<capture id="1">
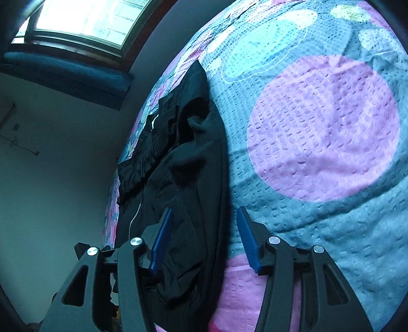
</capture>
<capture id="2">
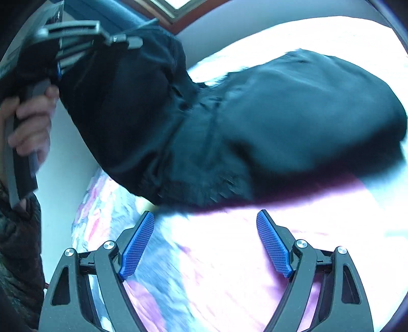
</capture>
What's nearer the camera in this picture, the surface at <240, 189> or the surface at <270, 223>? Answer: surface at <270, 223>
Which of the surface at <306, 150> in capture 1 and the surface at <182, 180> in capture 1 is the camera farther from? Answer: surface at <182, 180> in capture 1
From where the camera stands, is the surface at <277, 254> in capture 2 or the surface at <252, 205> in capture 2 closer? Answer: surface at <277, 254> in capture 2
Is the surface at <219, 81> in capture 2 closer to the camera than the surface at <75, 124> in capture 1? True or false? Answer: True
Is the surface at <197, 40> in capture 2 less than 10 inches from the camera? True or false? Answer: False
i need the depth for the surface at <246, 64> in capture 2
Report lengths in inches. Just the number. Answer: 11.6
